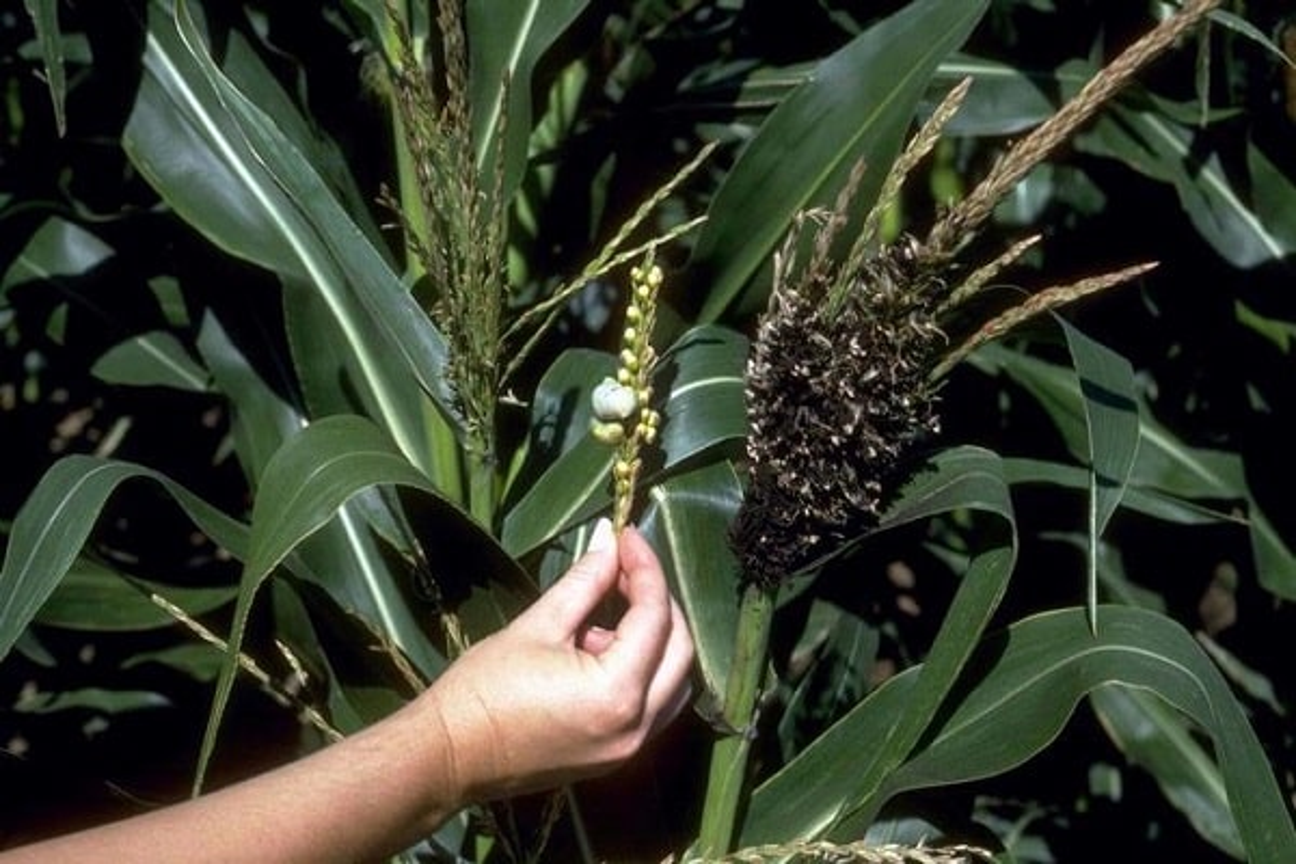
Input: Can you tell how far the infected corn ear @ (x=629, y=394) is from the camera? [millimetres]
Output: Roughly 1279 millimetres.
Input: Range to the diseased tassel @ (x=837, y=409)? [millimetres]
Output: Roughly 1280 millimetres.
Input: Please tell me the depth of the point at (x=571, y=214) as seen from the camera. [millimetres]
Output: Roughly 1831 millimetres.
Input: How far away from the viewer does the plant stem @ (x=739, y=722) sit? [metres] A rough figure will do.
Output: Roughly 1.41 metres.
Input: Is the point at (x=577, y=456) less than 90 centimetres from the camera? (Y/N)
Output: N.
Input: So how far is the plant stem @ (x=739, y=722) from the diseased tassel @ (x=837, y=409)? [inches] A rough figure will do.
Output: Roughly 8 inches.
